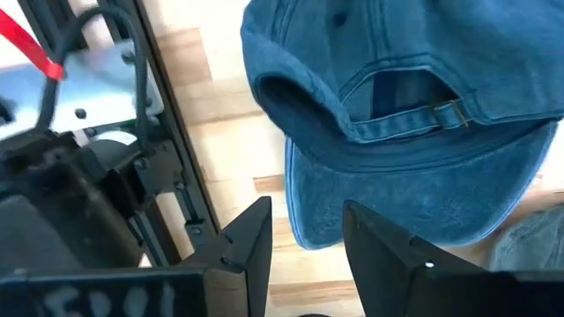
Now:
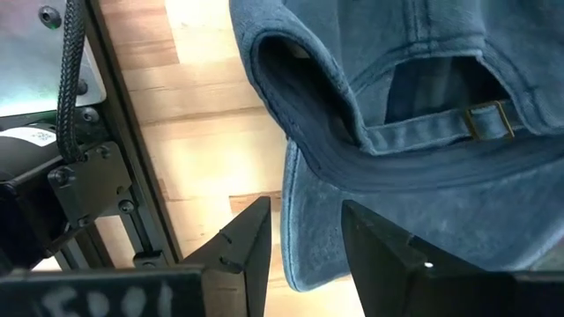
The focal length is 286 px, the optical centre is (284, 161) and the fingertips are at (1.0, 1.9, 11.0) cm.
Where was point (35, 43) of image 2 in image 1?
[118, 76]
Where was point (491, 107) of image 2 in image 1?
[447, 105]
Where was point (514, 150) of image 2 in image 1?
[476, 136]
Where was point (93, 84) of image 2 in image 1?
[155, 100]
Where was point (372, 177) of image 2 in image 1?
[361, 161]
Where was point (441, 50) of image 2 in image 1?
[399, 66]
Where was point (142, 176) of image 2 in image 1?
[189, 164]
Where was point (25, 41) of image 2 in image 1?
[113, 75]
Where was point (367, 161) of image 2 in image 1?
[356, 149]
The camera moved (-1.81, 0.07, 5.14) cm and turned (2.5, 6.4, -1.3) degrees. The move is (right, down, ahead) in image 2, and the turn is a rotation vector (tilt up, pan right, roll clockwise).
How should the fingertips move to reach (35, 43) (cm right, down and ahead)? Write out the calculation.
Match in image 1: (118, 76)
Lens distortion: small
With the camera's turn undone = (118, 76) rotated by (-2.5, -6.4, 1.3) degrees = (77, 79)
Shift in x = 77 - 35 = 42 px
Pixels from centre = 77 - 284 = -207 px
Depth = (focal length · move right - pixels from centre · move ahead) / shift = (286 · (-1.81) - (-207) · 5.14) / 42 = (-517.66 - (-1063.98)) / 42 = 546.32 / 42 = 13.0 cm
Right of the camera ≈ -11.5 cm
Down from the camera ≈ -5.4 cm
From the fingertips = (right, down, depth) - fingertips = (-11.5, -5.4, 13.0) - (1.0, 1.9, 11.0) = (-12.5, -7.3, 2.0) cm
Between the fingers? no
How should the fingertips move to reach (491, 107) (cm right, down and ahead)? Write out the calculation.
Match in image 1: (447, 105)
Lens distortion: small
With the camera's turn undone = (447, 105) rotated by (-2.5, -6.4, 1.3) degrees = (407, 124)
Shift in x = 407 - 491 = -84 px
Pixels from centre = 407 - 284 = 123 px
Depth = (focal length · move right - pixels from centre · move ahead) / shift = (286 · (-1.81) - 123 · 5.14) / (-84) = (-517.66 - 632.22) / (-84) = -1149.88 / (-84) = 13.7 cm
Right of the camera = (x - centre x) · depth / focal length = (491 - 284) · 13.7 / 286 = 9.9 cm
Down from the camera = (y - centre y) · depth / focal length = (107 - 161) · 13.7 / 286 = -2.6 cm
From the fingertips = (right, down, depth) - fingertips = (9.9, -2.6, 13.7) - (1.0, 1.9, 11.0) = (8.9, -4.5, 2.7) cm
Between the fingers? no
